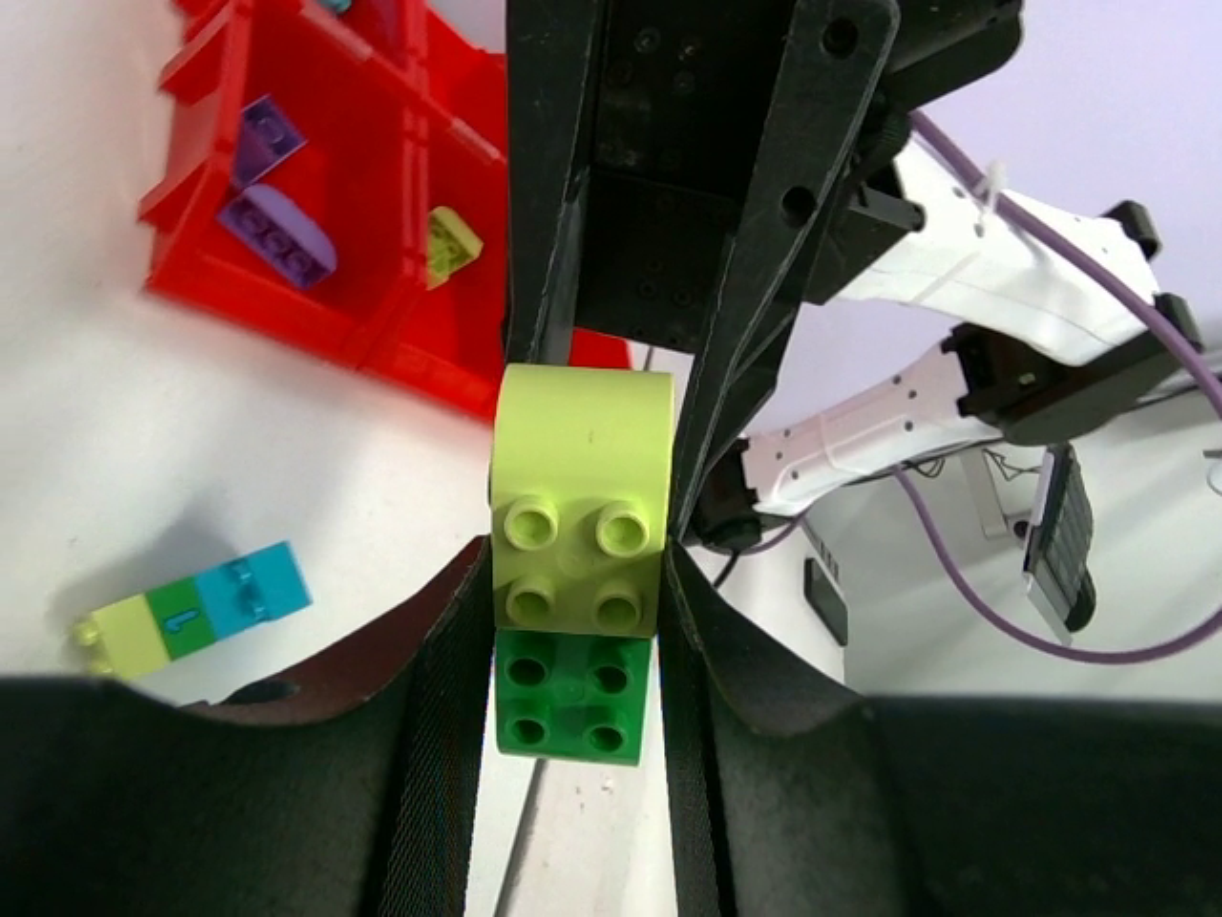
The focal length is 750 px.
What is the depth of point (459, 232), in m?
0.552
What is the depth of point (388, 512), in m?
0.468
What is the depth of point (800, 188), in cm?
15.5
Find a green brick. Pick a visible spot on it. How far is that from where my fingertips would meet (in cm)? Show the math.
Where the fingertips would meet: at (578, 552), depth ≈ 14.9 cm
Green brick: at (176, 602), depth ≈ 30.9 cm
Ahead = object depth - fingertip depth = 30.9 - 14.9 = 16.0 cm
Right of the fingertips ≈ -17.4 cm
Down from the fingertips ≈ 4.0 cm
Straight-line distance = √(ahead² + right² + down²) = √(16.0² + (-17.4)² + 4.0²) = 24.0 cm
